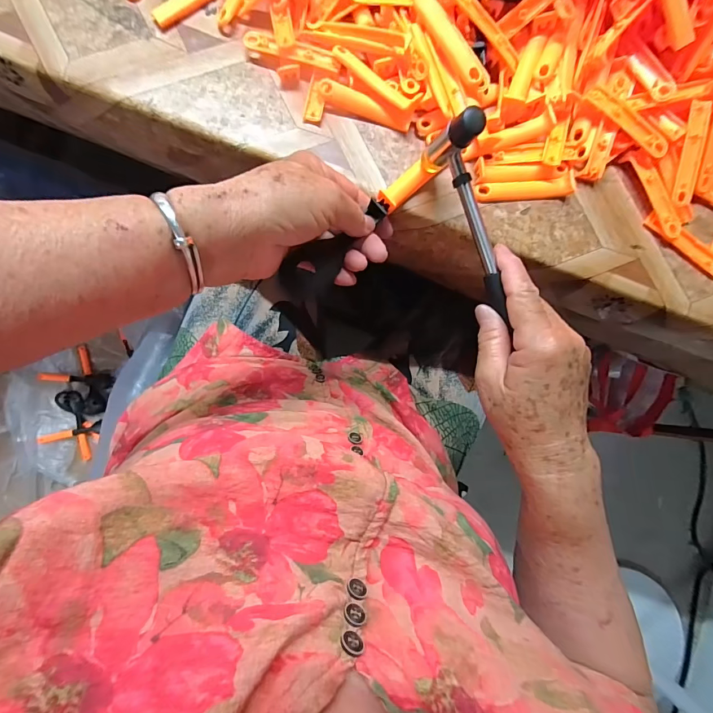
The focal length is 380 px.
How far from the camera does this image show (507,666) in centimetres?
18.7

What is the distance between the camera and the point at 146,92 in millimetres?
291

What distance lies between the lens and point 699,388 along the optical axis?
119.3cm

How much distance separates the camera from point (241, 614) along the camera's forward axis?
15.9 centimetres

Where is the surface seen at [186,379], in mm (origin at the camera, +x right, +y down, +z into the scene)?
(-183, 25, 391)

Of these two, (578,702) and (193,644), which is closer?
(193,644)

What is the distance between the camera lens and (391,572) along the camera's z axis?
0.216m

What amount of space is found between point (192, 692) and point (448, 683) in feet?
0.360

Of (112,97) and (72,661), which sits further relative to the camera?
(112,97)

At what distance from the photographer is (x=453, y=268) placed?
1.186 feet

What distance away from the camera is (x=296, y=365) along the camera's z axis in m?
0.418

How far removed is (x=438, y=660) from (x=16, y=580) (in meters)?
0.177

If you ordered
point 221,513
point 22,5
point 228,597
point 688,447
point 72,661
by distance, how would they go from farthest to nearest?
point 688,447, point 22,5, point 221,513, point 228,597, point 72,661

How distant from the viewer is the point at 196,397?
1.207ft

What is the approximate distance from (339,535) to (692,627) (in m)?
1.545

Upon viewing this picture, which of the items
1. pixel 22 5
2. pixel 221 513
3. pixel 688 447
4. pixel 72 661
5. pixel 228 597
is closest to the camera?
pixel 72 661

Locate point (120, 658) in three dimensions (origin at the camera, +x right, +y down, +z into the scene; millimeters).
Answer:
(-89, 114, 132)

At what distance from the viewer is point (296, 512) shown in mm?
208

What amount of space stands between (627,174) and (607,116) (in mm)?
50

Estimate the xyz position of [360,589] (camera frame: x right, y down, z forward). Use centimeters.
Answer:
(0.1, 12.3, 19.3)

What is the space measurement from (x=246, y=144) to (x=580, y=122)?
0.268m

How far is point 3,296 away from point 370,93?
0.280m
